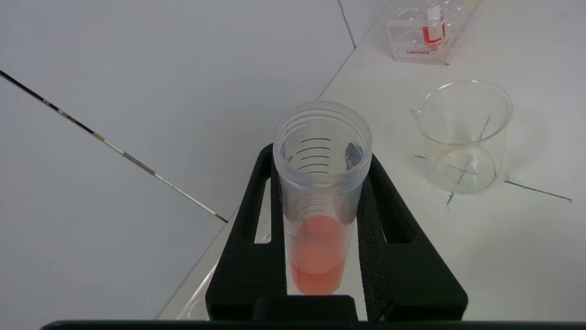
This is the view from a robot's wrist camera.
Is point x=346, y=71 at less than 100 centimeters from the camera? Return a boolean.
True
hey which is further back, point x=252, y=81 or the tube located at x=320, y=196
Point x=252, y=81.
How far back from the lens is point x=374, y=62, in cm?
51.9 centimeters.
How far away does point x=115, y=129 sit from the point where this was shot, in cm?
32.2 centimeters.
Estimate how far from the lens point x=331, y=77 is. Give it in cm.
54.0 centimeters.
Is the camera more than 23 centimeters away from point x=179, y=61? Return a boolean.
True
